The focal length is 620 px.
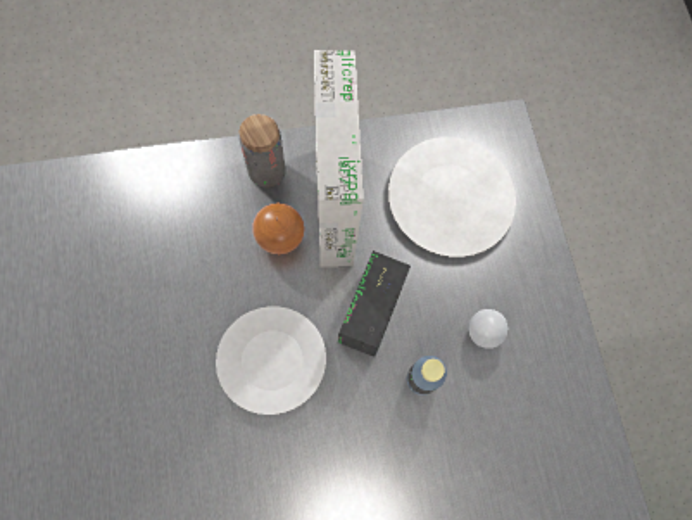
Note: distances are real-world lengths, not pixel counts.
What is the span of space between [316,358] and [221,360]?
13.8 centimetres

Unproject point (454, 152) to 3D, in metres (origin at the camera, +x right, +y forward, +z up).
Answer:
(0.185, 1.042, 0.183)

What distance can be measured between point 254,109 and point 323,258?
113.5 cm

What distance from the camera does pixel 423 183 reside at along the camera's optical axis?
3.379 feet

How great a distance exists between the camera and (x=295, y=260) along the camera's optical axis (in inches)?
38.79

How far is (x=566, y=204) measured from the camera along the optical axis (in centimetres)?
188.9

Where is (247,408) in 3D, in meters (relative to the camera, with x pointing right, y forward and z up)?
(-0.141, 0.898, -0.214)

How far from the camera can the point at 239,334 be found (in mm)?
935

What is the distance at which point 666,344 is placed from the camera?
5.774 ft

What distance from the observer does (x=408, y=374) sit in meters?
0.92

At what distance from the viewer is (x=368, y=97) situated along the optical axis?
77.86 inches

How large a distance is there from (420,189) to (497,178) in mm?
134

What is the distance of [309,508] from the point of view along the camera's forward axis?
0.87m

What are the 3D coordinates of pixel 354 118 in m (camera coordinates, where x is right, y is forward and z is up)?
(0.011, 0.766, 0.175)

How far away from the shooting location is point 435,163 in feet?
3.41

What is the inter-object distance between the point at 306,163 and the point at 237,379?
36.8 centimetres

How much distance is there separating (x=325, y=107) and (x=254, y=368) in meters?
0.40
